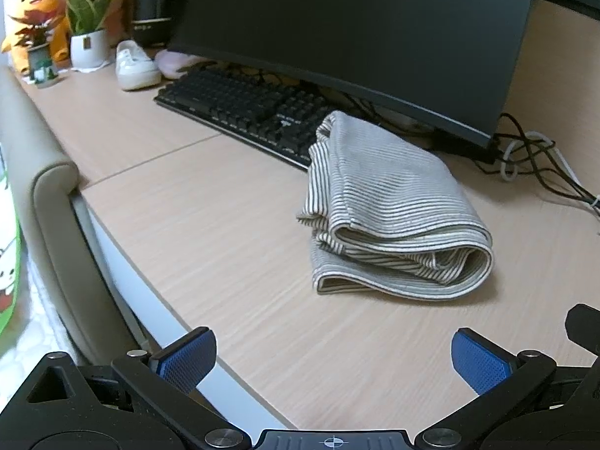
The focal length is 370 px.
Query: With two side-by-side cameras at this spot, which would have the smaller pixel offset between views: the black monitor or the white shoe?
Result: The white shoe
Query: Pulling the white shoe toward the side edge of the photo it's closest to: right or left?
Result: Left
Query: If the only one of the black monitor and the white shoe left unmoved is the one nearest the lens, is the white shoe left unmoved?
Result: No
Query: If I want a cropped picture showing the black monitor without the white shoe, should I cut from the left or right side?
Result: Left
